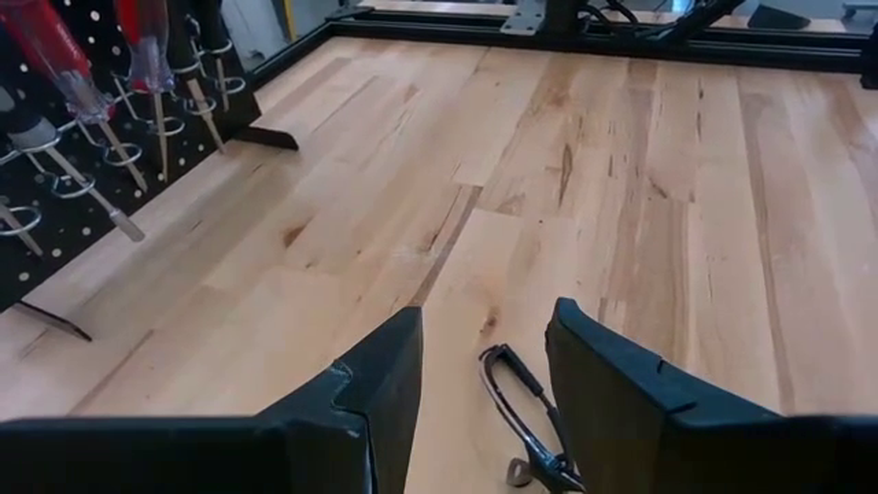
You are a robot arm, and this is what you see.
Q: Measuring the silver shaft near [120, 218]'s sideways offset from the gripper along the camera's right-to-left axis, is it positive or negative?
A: Positive.
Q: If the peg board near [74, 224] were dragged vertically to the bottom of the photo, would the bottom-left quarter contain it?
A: Yes.
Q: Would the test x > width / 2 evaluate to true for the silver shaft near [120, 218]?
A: No.
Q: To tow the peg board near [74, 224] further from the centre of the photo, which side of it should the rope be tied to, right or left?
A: Left.
